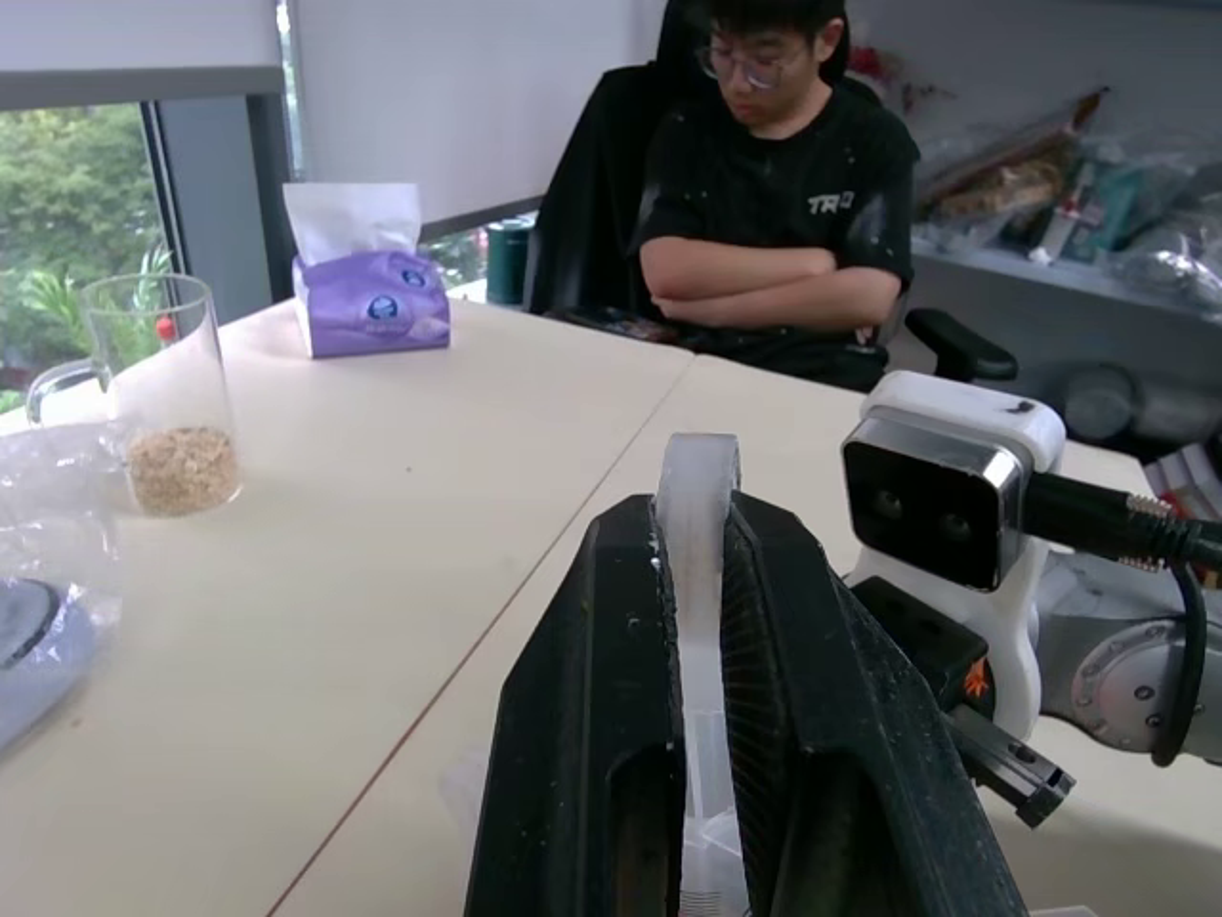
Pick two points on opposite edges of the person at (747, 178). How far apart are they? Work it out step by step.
Real size ~ 38.7 cm
Edges: (646, 162), (912, 206)
Apparent size = sqrt((912 - 646)**2 + (206 - 162)**2) = 270 px
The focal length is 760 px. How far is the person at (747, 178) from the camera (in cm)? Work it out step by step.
Depth = focal length * real size / apparent size = 760 * 38.7 / 270 = 108.9 cm
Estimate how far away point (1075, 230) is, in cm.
144.1
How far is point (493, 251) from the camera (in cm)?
135.1
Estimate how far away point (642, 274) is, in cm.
118.2
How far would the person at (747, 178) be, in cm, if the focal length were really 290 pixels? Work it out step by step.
Depth = focal length * real size / apparent size = 290 * 38.7 / 270 = 41.6 cm
